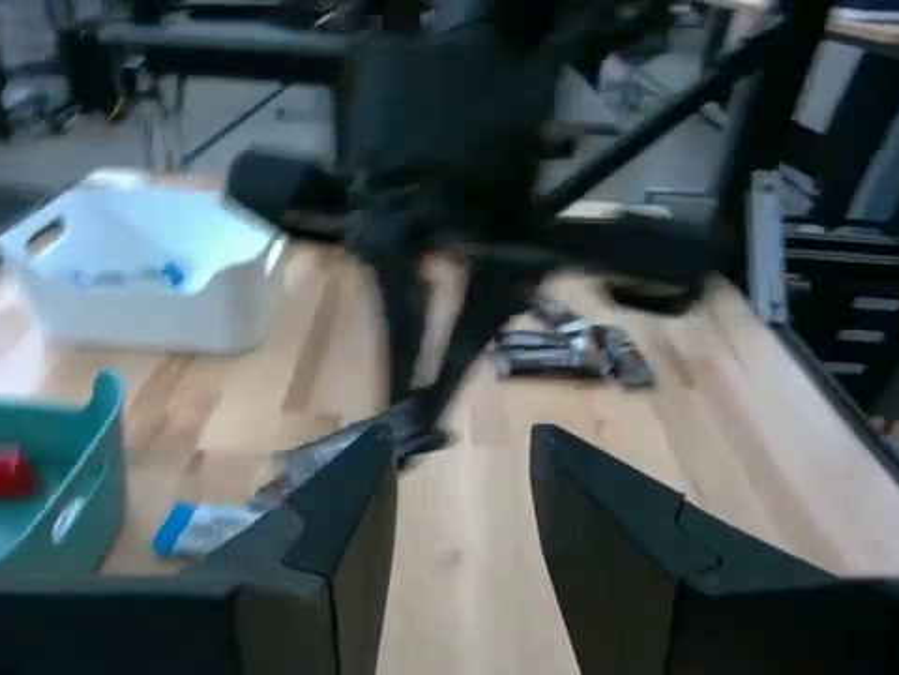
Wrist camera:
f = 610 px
best vertical move in the frame to get closer to the teal basket located at [49, 533]: down
Decreasing the gripper's distance from the teal basket located at [49, 533] requires a lateral move to the left.
